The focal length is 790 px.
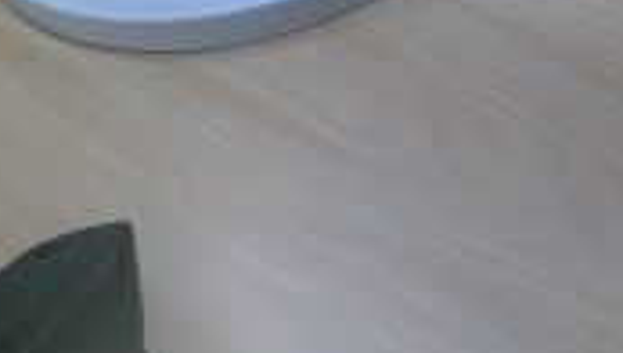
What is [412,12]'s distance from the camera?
0.784 feet

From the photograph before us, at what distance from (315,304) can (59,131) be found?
10.4 centimetres

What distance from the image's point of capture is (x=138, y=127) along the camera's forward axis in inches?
9.37

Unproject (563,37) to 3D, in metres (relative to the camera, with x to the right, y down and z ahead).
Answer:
(0.073, -0.040, 0.219)

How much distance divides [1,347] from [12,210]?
17.3cm

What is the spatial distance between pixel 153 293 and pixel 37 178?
58 millimetres

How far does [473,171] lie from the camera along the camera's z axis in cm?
20.0

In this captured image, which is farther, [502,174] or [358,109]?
[358,109]

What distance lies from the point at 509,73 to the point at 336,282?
0.078 m

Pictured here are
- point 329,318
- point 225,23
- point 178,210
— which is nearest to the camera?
point 329,318

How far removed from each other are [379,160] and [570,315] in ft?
0.217

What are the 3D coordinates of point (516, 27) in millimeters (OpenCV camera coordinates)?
(61, -44, 226)

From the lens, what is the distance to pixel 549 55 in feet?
0.711

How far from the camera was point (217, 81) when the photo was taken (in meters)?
0.241

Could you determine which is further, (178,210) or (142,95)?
(142,95)

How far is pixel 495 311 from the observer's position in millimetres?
176

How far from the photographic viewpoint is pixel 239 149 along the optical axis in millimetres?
224

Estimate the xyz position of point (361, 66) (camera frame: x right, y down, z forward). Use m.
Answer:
(0.016, -0.032, 0.231)

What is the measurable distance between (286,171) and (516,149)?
6.2 cm

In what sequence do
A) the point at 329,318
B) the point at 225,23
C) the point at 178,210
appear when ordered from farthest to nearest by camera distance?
the point at 225,23 → the point at 178,210 → the point at 329,318

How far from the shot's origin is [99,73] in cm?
25.6

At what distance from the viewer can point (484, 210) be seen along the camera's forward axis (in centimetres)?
19.2

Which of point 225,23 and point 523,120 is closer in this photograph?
point 523,120
